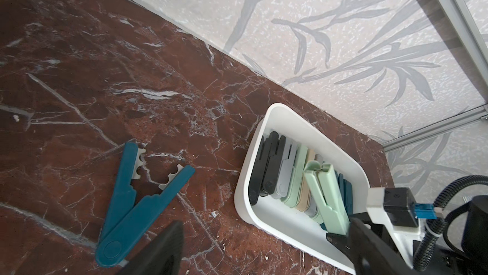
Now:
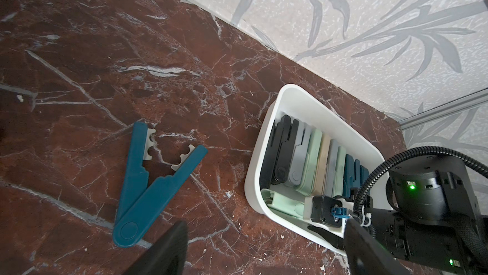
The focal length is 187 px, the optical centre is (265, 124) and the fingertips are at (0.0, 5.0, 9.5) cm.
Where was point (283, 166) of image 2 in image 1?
[271, 179]
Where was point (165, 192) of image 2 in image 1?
[151, 211]
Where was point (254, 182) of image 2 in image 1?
[243, 193]
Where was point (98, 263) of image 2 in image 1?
out of view
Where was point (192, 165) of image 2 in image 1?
[179, 184]
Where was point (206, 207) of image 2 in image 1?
[191, 226]
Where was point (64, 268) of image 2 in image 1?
out of view
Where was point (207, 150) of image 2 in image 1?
[195, 169]
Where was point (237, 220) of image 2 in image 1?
[222, 240]
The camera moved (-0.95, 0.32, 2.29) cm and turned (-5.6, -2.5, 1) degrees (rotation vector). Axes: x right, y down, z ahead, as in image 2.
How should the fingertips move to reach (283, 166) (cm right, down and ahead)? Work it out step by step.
In image 1: (271, 179)
Lens distortion: small
Without the rotation = (271, 179) rotated by (5.6, 2.5, -1) degrees = (280, 160)
Parallax in y = 160 - 166 = -6 px, too small to triangulate
Estimated depth ≈ 35.1 cm
Right of the camera ≈ 3.5 cm
Down from the camera ≈ 7.4 cm
Offset = (right, down, depth) - fingertips = (3.5, 7.4, 35.1) - (0.0, 5.0, 9.5) = (3.5, 2.4, 25.6) cm
Is that point where the fingertips would close? no
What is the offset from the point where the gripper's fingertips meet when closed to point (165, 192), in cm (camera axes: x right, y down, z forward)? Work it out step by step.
In image 1: (151, 211)
Lens distortion: small
Without the rotation = (151, 211) rotated by (5.6, 2.5, -1) degrees = (167, 190)
Parallax in x = 167 - 165 = 2 px, too small to triangulate
Estimated depth ≈ 23.9 cm
Right of the camera ≈ -12.8 cm
Down from the camera ≈ 8.2 cm
Offset = (right, down, depth) - fingertips = (-12.8, 8.2, 23.9) - (0.0, 5.0, 9.5) = (-12.8, 3.2, 14.4) cm
Is that point where the fingertips would close? no
